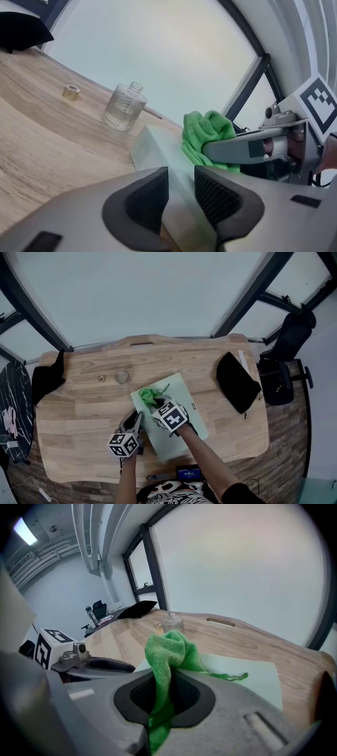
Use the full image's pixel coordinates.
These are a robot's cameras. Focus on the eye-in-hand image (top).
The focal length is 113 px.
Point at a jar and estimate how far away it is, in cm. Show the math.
Pixel: (125, 106)
Endpoints: (110, 98), (139, 113)
Apparent span = √((139 − 110)² + (113 − 98)²) = 33 px
Actual span ≈ 5.9 cm
Distance from the camera = focal length × actual span / apparent span = 113 × 5.9 / 33 = 20.2 cm
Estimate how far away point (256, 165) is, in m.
0.13
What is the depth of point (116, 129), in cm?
19.6
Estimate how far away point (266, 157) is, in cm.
10.6
